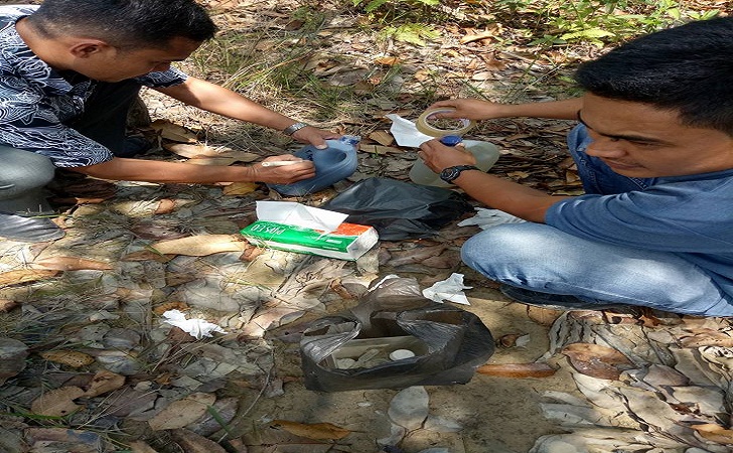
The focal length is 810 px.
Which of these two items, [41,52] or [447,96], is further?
[447,96]

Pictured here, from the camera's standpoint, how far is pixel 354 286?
2600 millimetres

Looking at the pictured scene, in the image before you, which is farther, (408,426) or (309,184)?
(309,184)

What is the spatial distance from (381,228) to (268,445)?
3.68ft

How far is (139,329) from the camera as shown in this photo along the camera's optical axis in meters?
2.36

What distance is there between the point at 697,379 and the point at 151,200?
2.06m

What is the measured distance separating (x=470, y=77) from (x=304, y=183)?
1.48 metres

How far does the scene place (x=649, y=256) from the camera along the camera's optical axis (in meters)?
2.31

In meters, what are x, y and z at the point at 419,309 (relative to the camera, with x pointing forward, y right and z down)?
(2.30, 0.15, 0.24)

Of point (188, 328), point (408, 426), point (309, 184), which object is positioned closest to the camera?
point (408, 426)

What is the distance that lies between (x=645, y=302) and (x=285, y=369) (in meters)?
1.06

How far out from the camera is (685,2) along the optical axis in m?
5.04

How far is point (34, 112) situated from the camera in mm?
2770

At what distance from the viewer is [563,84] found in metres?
4.11

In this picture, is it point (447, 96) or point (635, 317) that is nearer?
point (635, 317)

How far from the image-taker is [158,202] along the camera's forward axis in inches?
123

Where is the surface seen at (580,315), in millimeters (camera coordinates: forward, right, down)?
(2420, 643, 268)

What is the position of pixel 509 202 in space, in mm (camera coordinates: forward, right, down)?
(2494, 444, -73)

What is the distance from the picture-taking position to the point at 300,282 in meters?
2.63

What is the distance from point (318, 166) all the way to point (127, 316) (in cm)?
99

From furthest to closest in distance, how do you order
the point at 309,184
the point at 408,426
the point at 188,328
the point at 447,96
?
the point at 447,96
the point at 309,184
the point at 188,328
the point at 408,426

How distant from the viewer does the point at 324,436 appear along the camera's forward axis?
195 centimetres

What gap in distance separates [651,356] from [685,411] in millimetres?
243
